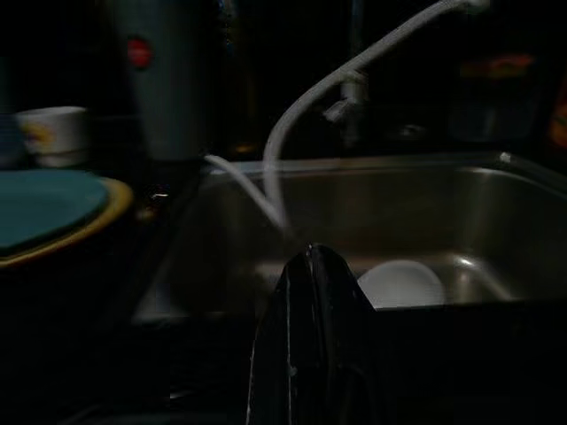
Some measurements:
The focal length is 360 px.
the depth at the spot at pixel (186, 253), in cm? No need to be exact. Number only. 39
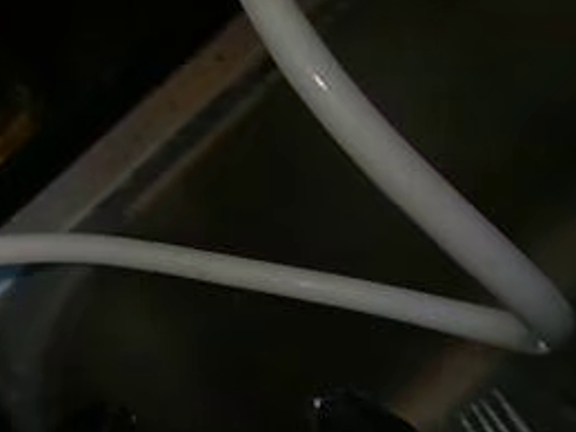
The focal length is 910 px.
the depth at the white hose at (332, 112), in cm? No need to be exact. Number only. 17
